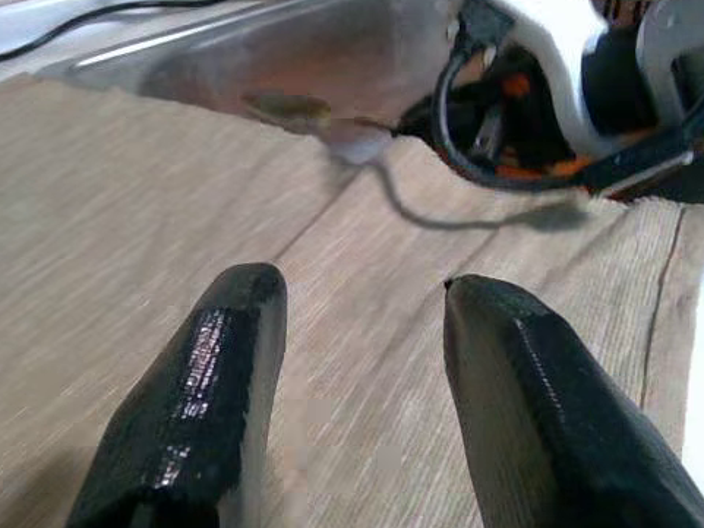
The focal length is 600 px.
i need the depth for the point at column 562, row 225
A) 0.232 meters B) 0.366 meters
A) 0.232 meters
the point at column 116, row 382 further from lens than the point at column 139, row 157
A) No B) Yes
A) No
The point at column 663, row 32 vs the point at column 68, row 354: how much deeper into the scene is the first?
A) 0.023 meters B) 0.202 meters C) 0.098 meters D) 0.048 meters
D) 0.048 meters
What is the distance between the point at column 116, row 382 and the point at column 474, row 133, measured point to point?
A) 0.347 meters B) 0.193 meters
B) 0.193 meters
Compare the depth of the point at column 474, row 133 and the point at column 577, row 378; which is closer to the camera?
A) the point at column 577, row 378 B) the point at column 474, row 133
A) the point at column 577, row 378
